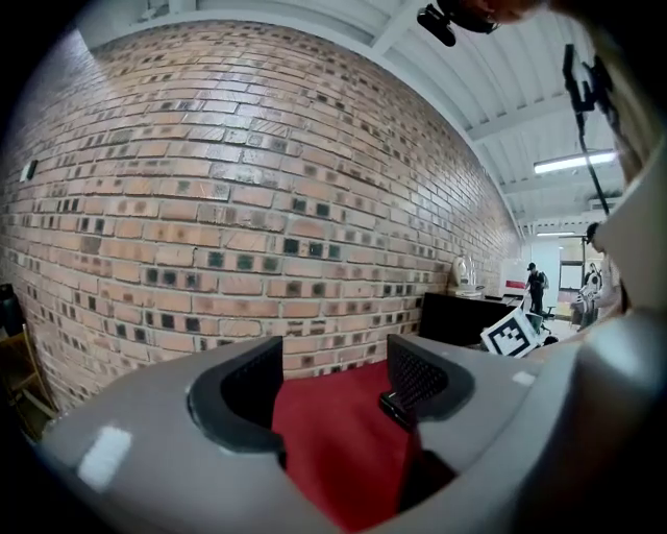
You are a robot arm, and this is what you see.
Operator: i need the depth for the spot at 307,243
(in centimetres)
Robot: It's about 45.5cm away.
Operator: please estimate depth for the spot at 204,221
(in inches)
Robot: Estimated at 12.7in.
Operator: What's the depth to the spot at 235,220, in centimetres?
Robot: I'd estimate 35.9cm.
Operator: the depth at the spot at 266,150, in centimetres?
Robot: I'd say 38.5cm.
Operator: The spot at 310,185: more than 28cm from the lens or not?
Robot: yes
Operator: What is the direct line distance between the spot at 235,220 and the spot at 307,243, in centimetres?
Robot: That's roughly 20.9cm.
